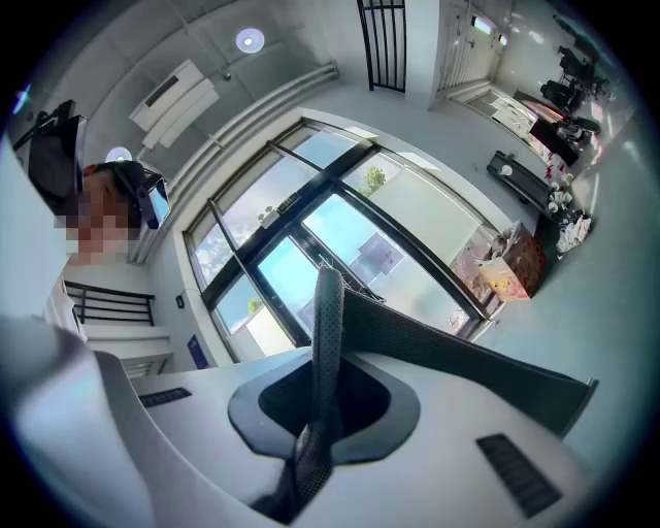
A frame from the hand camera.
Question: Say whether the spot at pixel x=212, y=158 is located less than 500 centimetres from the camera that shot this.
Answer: Yep

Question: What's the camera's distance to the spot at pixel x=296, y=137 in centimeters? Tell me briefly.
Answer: Seen from the camera, the spot at pixel x=296, y=137 lies at a depth of 248 centimetres.

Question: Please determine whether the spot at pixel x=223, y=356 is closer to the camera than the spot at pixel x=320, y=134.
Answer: Yep

